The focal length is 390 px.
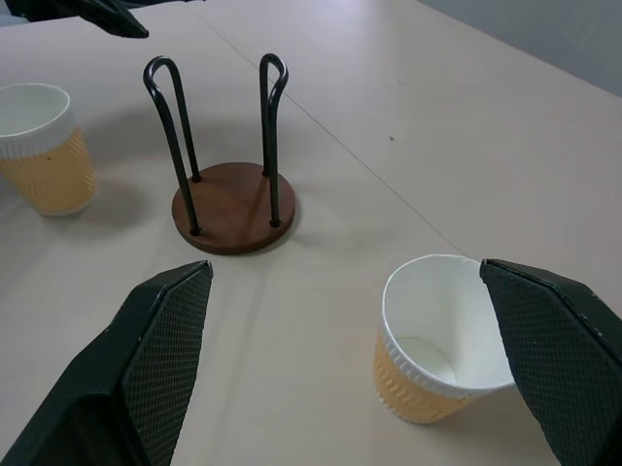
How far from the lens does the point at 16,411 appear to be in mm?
224

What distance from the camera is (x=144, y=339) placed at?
64 mm

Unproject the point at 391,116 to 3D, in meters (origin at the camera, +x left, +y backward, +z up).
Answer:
(-0.100, -0.453, 0.138)

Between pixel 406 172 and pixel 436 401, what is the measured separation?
0.253 metres

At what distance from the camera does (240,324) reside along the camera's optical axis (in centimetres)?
26.7

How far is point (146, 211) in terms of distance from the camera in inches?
13.18

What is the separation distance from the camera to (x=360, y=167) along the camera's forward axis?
0.387 metres

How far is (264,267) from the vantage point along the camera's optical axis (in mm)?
300

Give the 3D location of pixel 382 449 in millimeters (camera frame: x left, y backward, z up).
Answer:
(-44, -221, -126)

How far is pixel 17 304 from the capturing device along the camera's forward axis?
269 mm

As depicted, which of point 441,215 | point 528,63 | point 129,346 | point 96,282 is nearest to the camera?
point 129,346

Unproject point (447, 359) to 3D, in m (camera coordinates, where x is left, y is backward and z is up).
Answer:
(-0.094, -0.254, -0.085)

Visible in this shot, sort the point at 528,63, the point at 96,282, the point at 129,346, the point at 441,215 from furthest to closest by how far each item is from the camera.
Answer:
the point at 528,63
the point at 441,215
the point at 96,282
the point at 129,346

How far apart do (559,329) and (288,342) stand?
207 mm

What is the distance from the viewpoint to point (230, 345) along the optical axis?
25.6cm

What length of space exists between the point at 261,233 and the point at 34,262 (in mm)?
177

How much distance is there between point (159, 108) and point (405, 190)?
0.229 metres

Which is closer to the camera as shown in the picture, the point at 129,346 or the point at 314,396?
the point at 129,346

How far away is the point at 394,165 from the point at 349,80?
17.9 centimetres

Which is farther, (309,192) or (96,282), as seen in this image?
(309,192)

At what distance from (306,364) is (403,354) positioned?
0.329 feet

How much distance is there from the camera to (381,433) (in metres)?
0.227

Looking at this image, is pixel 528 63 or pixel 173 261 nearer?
pixel 173 261
